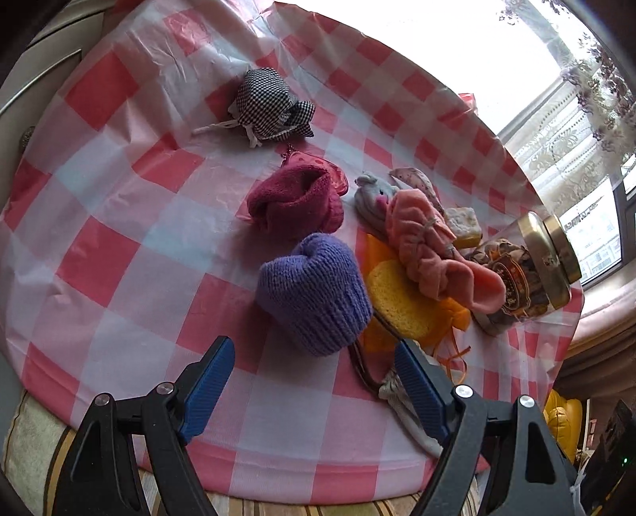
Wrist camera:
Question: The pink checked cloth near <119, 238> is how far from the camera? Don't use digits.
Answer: Fourteen centimetres.

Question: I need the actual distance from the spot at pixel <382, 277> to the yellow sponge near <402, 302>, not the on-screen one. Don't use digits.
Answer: Three centimetres.

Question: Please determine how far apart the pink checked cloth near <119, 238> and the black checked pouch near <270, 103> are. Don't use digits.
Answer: Nineteen centimetres.

